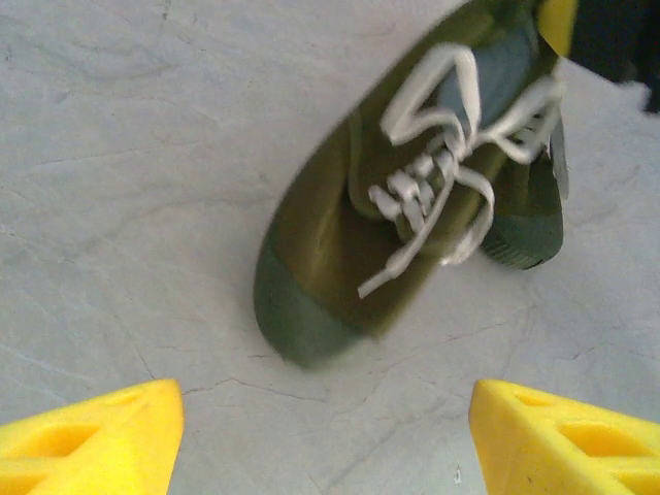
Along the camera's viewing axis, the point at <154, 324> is 9.2 in out.
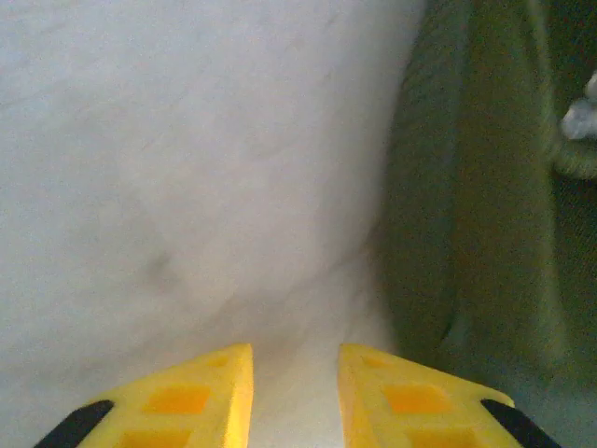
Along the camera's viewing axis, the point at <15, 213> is 3.1 in out.
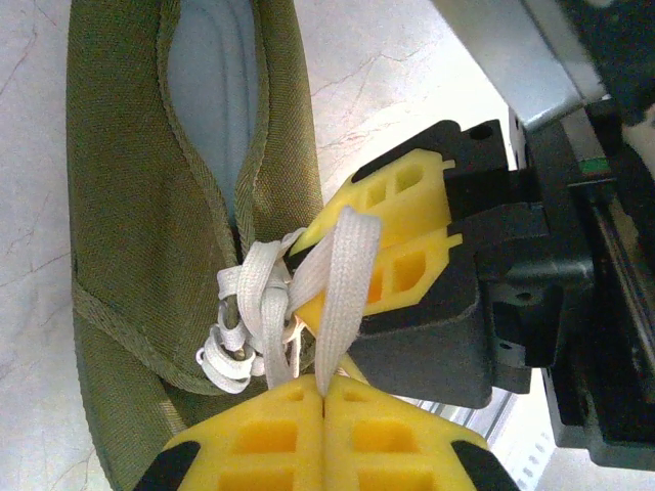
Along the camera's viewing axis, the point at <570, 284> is 2.9 in out.
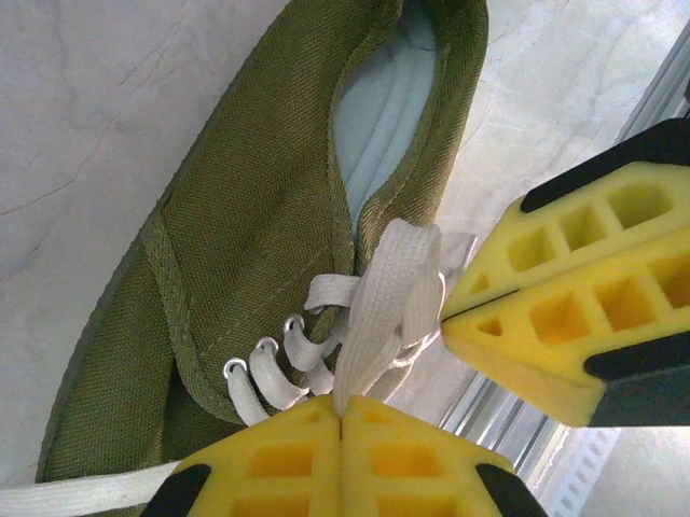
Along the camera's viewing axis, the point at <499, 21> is 8.7 in out.
